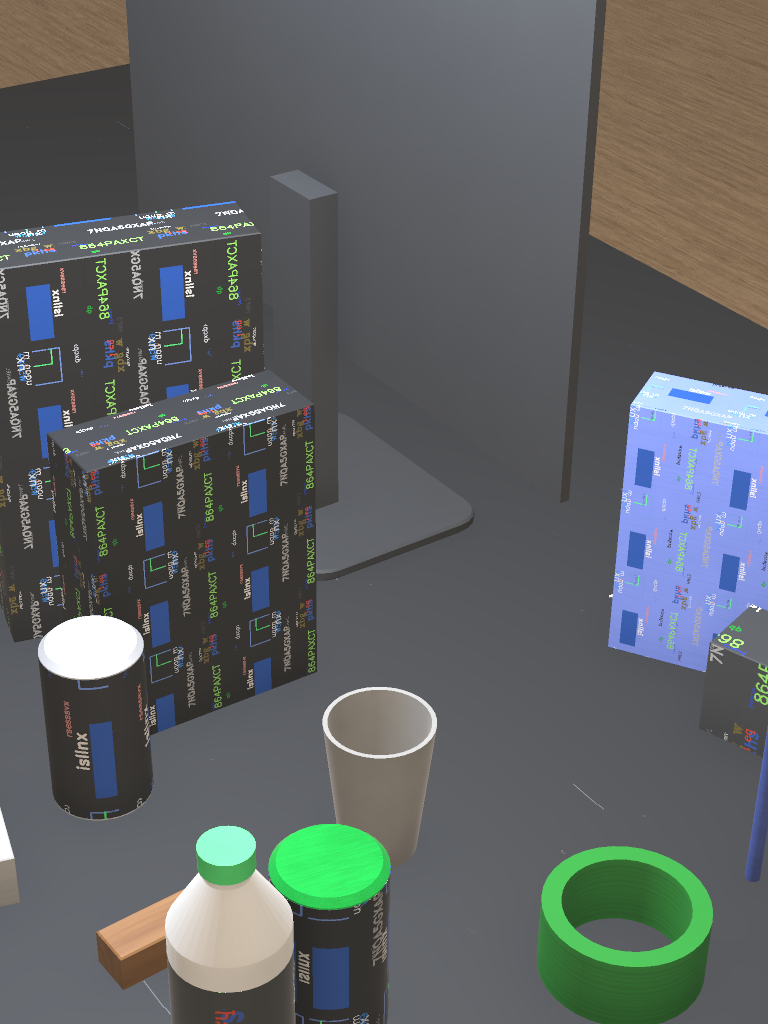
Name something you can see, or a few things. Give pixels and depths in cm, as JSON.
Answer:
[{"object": "bottle", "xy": [230, 939], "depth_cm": 93.9}, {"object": "box", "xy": [196, 538], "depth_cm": 122.6}]

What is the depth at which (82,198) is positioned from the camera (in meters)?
2.095

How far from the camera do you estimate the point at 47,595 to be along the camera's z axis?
4.473 ft

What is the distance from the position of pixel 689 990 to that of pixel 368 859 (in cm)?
21.4

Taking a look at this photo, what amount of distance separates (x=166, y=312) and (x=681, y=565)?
402 millimetres

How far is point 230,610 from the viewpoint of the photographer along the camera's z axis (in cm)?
127.3

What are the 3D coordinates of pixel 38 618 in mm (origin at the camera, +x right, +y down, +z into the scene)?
(-254, 78, 1371)

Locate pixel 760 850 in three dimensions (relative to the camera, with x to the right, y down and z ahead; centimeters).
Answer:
(23.3, 21.0, 115.4)

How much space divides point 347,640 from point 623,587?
20.7cm

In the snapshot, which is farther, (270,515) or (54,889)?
(270,515)

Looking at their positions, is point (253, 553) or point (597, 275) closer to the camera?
point (253, 553)

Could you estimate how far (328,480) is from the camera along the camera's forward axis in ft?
4.962

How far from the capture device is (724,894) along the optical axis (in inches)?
45.60

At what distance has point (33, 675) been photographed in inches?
52.80

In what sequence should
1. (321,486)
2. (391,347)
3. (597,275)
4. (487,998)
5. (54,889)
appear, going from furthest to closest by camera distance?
(597,275), (321,486), (391,347), (54,889), (487,998)

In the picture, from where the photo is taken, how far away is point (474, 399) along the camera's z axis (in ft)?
4.333

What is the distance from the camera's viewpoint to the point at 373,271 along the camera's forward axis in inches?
54.38

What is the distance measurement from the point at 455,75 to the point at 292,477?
286 mm
